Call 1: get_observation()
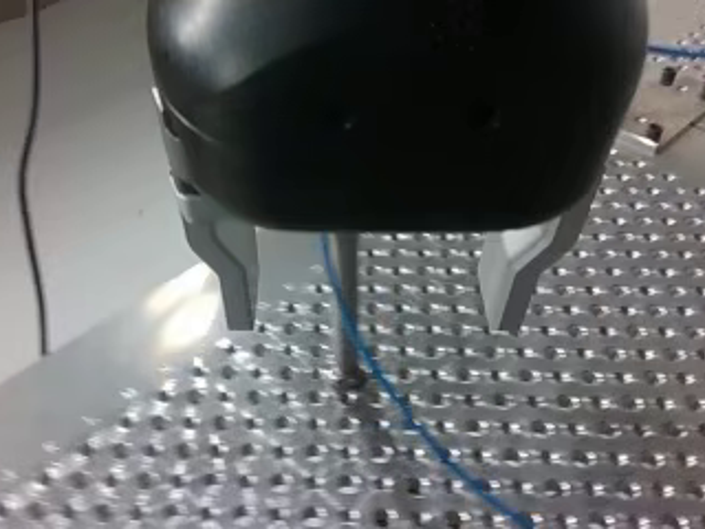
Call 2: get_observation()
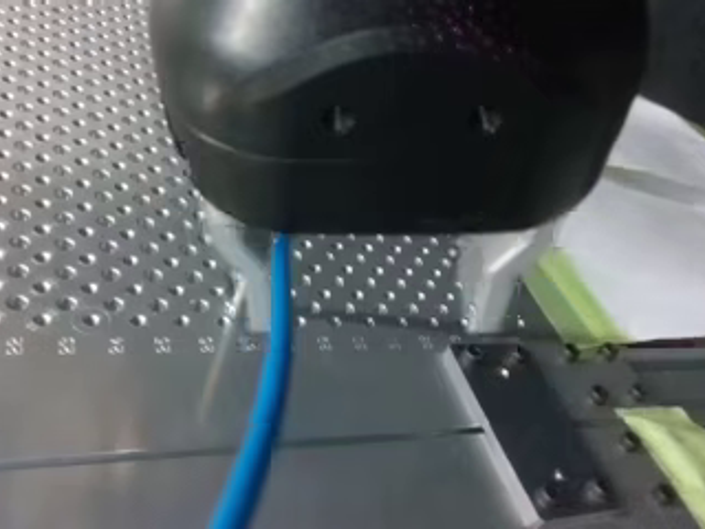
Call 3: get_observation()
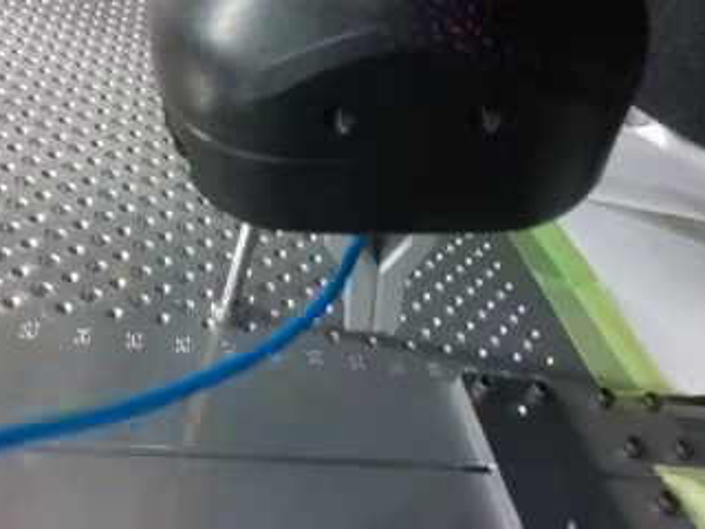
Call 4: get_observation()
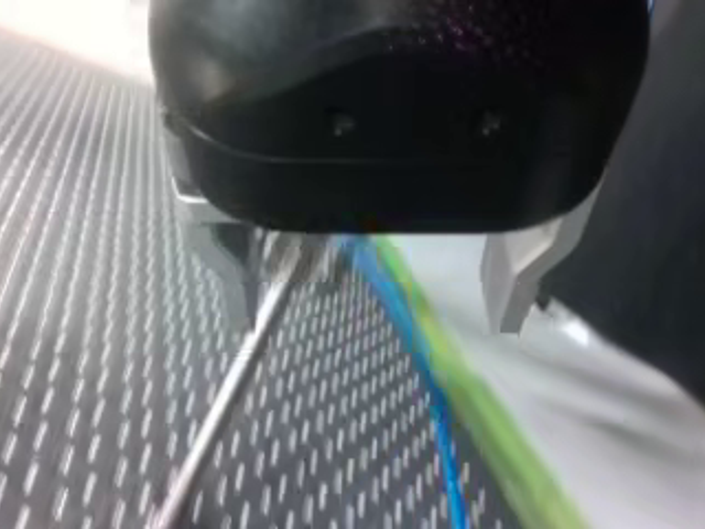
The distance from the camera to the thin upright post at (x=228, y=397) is 216 mm.
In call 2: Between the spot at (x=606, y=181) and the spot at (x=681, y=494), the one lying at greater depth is the spot at (x=606, y=181).
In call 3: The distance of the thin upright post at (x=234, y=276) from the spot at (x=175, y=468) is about 89 mm.
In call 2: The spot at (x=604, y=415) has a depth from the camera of 362 mm.
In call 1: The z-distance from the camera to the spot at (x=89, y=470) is 280 mm.
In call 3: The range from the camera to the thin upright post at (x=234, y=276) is 291 mm.
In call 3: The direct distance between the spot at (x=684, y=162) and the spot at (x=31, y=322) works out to 708 mm.
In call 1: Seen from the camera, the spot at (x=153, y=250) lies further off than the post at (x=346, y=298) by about 120 mm.
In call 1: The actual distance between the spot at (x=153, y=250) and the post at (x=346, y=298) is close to 168 mm.
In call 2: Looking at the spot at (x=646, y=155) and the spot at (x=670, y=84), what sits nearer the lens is the spot at (x=646, y=155).
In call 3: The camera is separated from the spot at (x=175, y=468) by 234 mm.
